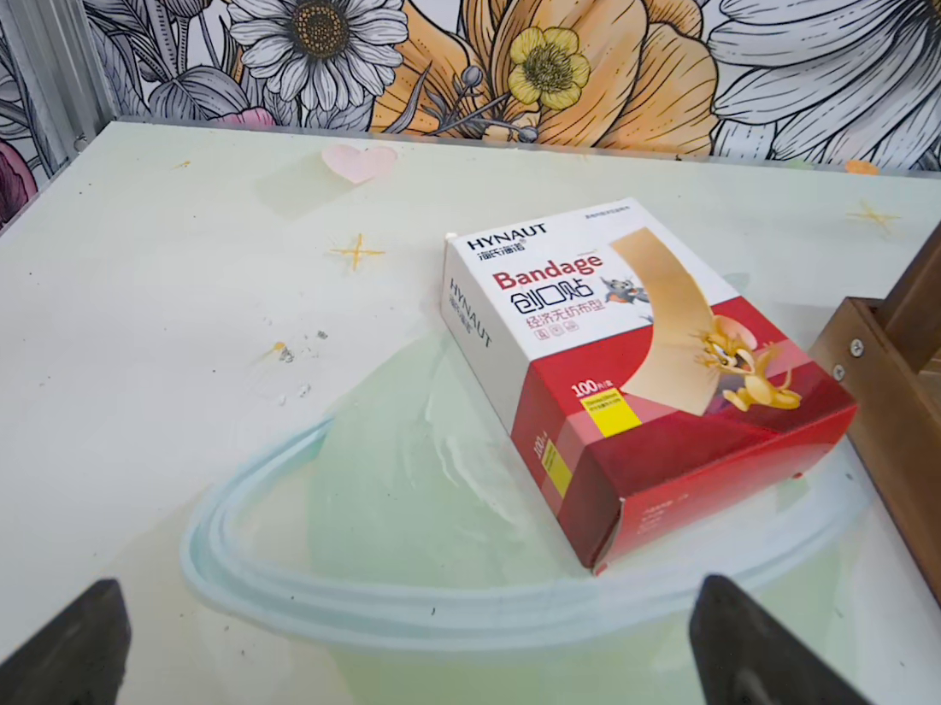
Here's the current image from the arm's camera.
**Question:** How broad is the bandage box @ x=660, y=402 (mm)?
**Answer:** 110 millimeters.

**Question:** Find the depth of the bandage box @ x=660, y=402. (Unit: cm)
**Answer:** 20.0 centimeters.

